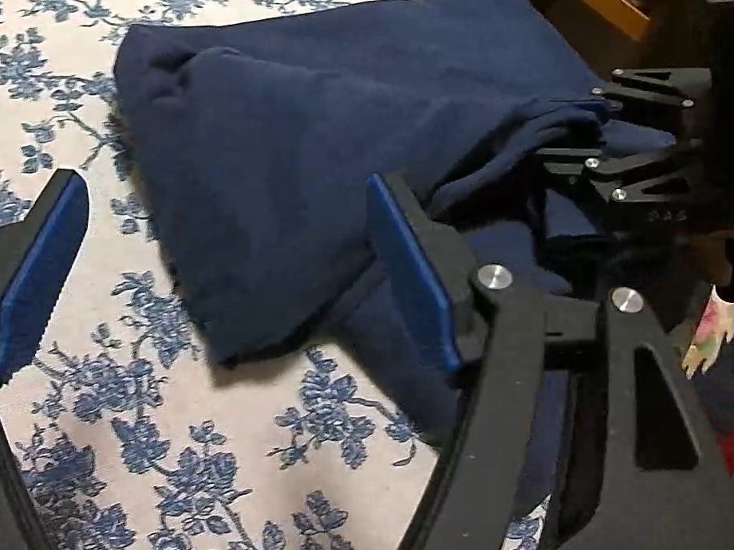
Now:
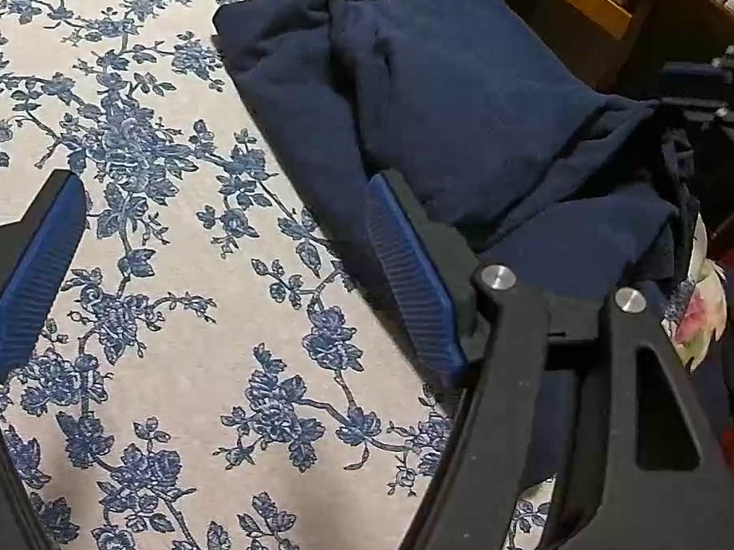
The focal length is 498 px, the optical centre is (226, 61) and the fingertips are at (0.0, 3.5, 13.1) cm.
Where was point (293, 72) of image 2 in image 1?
[331, 74]
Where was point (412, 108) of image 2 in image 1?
[443, 109]
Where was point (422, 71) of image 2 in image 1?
[452, 72]
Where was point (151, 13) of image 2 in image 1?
[189, 13]
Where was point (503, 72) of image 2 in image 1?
[528, 73]
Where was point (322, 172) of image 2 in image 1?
[353, 174]
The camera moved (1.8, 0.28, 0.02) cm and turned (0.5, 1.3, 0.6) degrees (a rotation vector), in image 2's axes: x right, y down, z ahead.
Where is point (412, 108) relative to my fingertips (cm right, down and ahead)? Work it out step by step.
In image 1: (443, 109)
Lens distortion: too large to triangulate
Depth: about 25.1 cm
Right of the camera: about 9.8 cm
Down from the camera: about 2.5 cm
Offset = (right, down, depth) - fingertips = (9.8, 2.5, 25.1) - (0.0, 3.5, 13.1) = (9.8, -1.0, 12.0) cm
Between the fingers? no
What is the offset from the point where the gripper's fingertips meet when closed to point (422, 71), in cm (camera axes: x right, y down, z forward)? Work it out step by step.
In image 1: (452, 72)
Lens distortion: too large to triangulate
Depth: about 26.5 cm
Right of the camera: about 11.0 cm
Down from the camera: about 0.6 cm
Offset = (right, down, depth) - fingertips = (11.0, 0.6, 26.5) - (0.0, 3.5, 13.1) = (11.0, -2.9, 13.4) cm
Between the fingers? no
